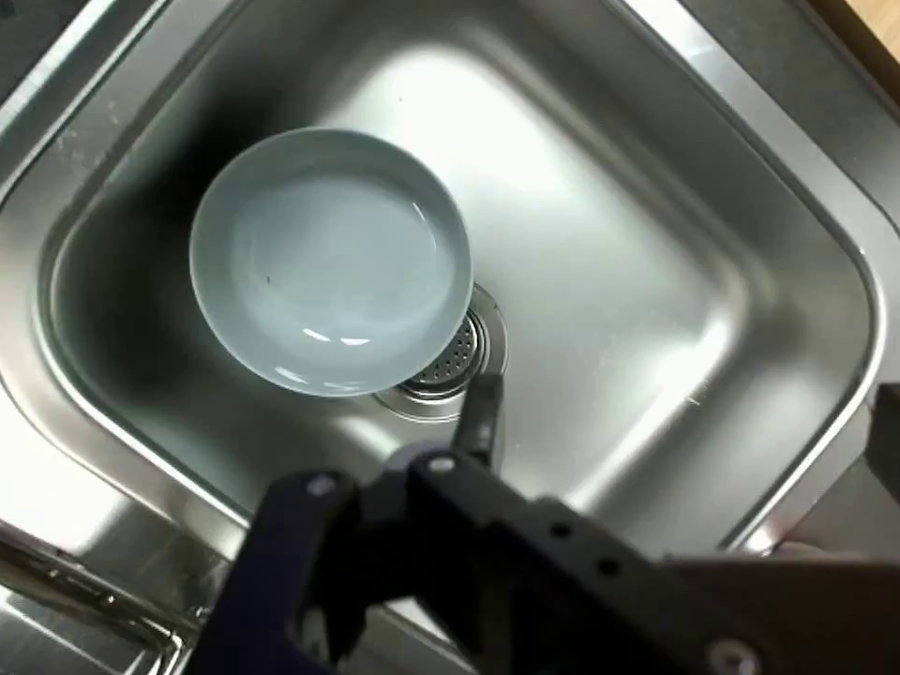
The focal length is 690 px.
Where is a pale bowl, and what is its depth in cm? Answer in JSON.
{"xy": [333, 262], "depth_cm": 51.7}
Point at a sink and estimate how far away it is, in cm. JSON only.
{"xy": [614, 262], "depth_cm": 55.1}
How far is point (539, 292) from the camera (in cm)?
54.7
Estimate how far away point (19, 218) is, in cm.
34.3
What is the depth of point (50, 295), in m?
0.358
